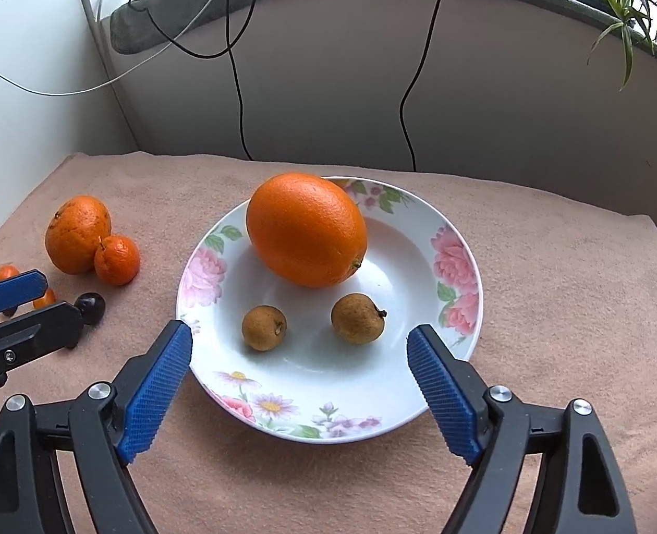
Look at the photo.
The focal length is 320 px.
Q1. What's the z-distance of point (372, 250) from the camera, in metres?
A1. 0.219

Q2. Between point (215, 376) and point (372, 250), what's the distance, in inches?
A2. 5.1

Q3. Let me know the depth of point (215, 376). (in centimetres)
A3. 15.0

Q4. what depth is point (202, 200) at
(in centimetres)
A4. 27.3

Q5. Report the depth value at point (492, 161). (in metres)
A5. 0.380

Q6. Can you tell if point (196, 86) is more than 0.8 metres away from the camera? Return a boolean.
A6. False

